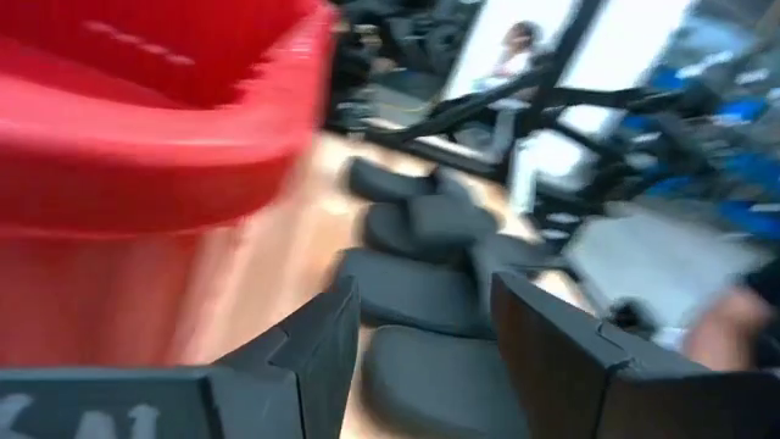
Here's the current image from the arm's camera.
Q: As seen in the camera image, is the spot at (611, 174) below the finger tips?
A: no
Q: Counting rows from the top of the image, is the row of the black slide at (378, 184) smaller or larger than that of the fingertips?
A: smaller
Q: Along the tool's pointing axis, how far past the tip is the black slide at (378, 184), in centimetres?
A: approximately 41.7 centimetres
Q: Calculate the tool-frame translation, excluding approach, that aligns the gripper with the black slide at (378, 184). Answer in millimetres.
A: 31 millimetres left / 76 millimetres down
